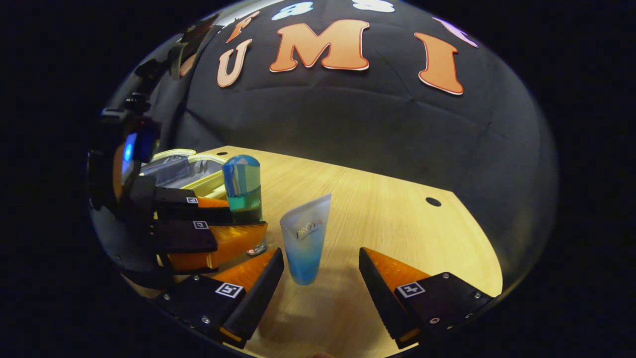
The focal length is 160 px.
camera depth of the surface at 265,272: 10 centimetres.
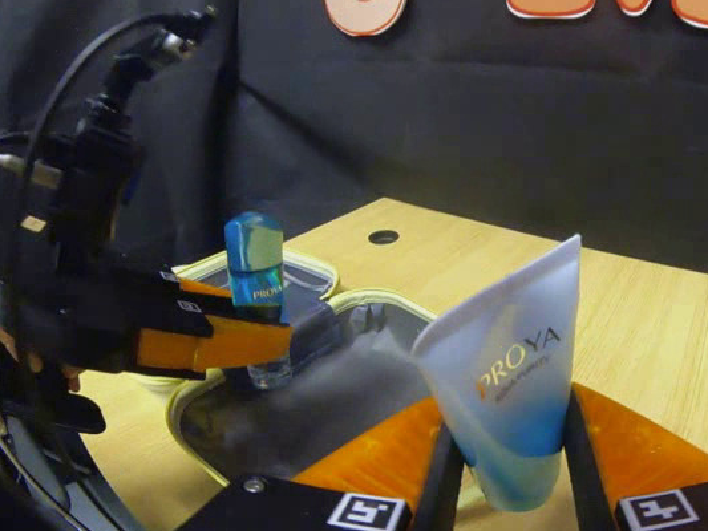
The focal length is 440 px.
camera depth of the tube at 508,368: 10 centimetres.
